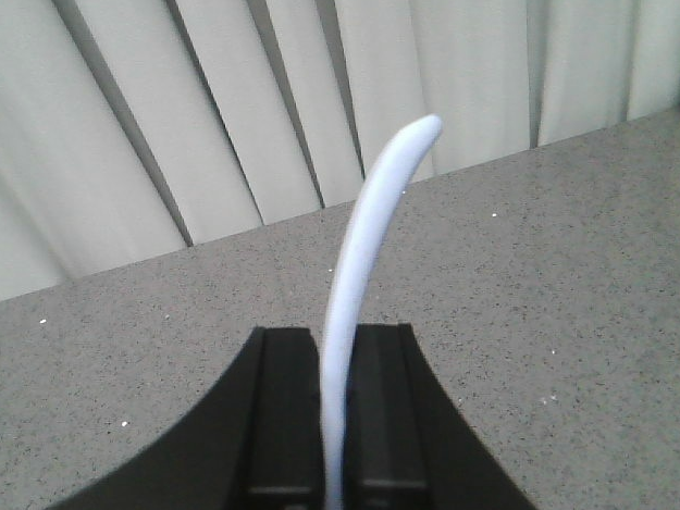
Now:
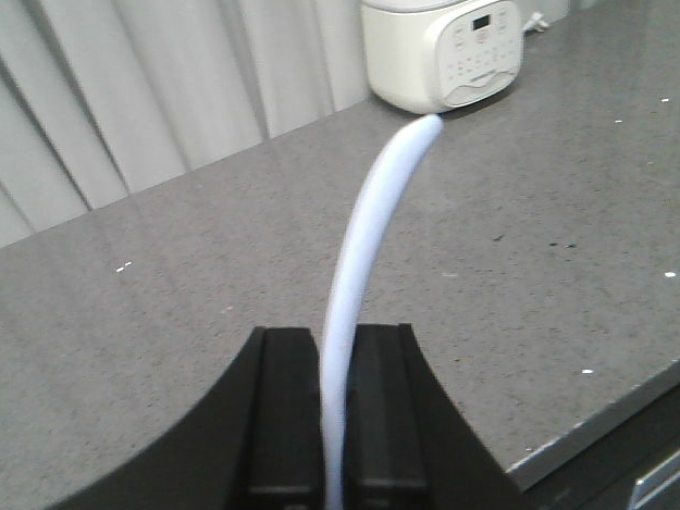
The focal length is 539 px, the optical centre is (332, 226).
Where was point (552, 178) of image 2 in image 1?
out of view
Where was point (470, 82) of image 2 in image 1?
out of view
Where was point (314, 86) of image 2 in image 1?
[617, 85]
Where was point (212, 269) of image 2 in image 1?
[505, 326]
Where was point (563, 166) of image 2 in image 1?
out of view
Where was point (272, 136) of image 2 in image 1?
[547, 143]
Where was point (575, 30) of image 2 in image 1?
out of view
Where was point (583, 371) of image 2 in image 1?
out of view
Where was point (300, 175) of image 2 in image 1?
[605, 206]
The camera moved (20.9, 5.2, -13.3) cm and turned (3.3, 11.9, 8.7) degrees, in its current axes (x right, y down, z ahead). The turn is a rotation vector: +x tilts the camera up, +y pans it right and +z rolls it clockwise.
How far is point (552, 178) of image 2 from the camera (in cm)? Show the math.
Same point in image 1: out of view, so can't triangulate
Depth ≈ 64.6 cm
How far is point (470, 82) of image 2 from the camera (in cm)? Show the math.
Same point in image 1: out of view, so can't triangulate
Depth ≈ 77.4 cm
